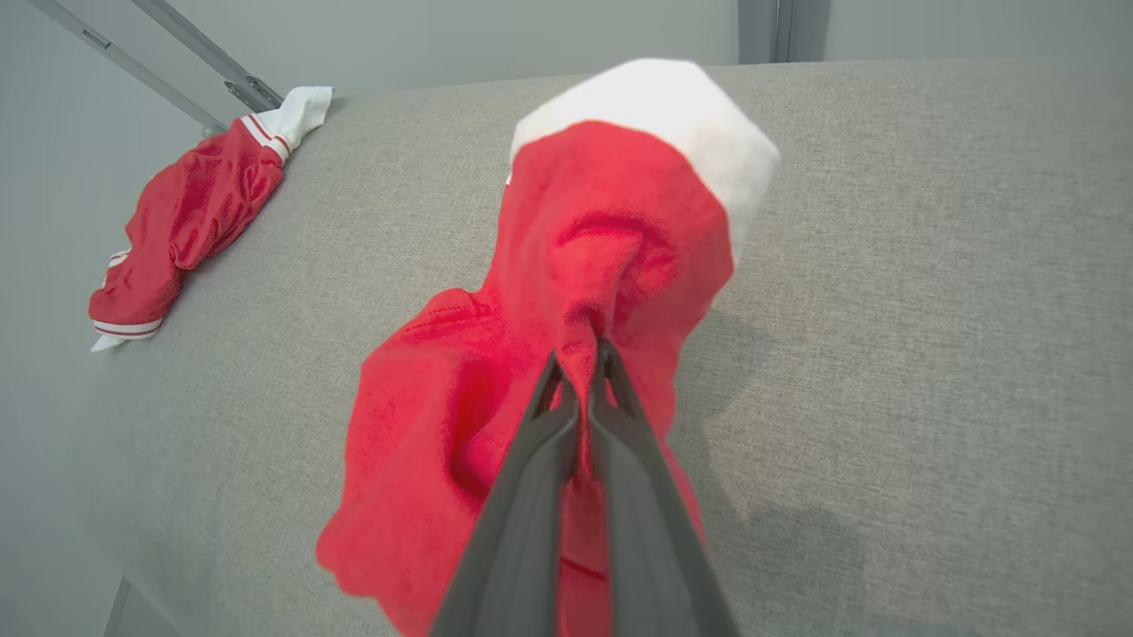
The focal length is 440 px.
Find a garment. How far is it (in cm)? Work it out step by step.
Position in the image: (202, 200)
Edge pixels: (94, 324), (298, 88)
Apparent size = √((298 − 94)² + (324 − 88)²) = 312 px
True size ≈ 28.2 cm
Distance from the camera = focal length × true size / apparent size = 440 × 28.2 / 312 = 39.8 cm
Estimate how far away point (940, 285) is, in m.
0.185
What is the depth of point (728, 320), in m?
0.208
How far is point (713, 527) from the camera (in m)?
0.180
